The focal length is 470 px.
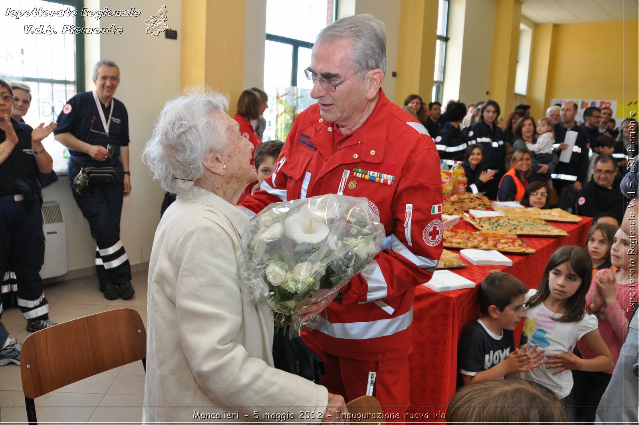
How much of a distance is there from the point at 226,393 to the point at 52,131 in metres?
3.58

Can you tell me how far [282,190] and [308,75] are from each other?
1.56ft

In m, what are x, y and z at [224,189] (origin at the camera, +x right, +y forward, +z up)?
(-0.28, 1.38, 0.07)

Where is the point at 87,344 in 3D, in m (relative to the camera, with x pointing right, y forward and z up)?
(-0.83, 1.68, -0.47)

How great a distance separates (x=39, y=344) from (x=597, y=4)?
15.0 metres

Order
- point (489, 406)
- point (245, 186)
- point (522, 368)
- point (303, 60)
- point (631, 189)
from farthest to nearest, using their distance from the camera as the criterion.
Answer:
point (303, 60) → point (631, 189) → point (522, 368) → point (245, 186) → point (489, 406)

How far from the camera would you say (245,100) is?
17.0 ft

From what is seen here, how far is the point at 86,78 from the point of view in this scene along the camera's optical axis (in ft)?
15.1

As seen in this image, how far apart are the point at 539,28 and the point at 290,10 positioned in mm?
12034

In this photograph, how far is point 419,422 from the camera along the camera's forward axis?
2.18 metres

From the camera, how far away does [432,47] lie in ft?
28.7

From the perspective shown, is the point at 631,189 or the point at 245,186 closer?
the point at 245,186

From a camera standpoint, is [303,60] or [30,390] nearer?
[30,390]

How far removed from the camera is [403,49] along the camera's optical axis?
8.72 meters

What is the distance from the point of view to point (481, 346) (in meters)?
2.25

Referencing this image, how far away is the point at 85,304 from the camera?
4.12m

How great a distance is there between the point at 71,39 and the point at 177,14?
43.4 inches

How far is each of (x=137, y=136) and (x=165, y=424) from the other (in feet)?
13.3

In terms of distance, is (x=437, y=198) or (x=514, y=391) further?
(x=437, y=198)

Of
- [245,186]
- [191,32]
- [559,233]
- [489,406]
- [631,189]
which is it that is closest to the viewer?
[489,406]

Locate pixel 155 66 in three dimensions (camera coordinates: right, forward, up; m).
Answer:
(-1.69, 4.85, 1.50)

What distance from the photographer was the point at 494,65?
40.9ft

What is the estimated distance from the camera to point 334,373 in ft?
6.02
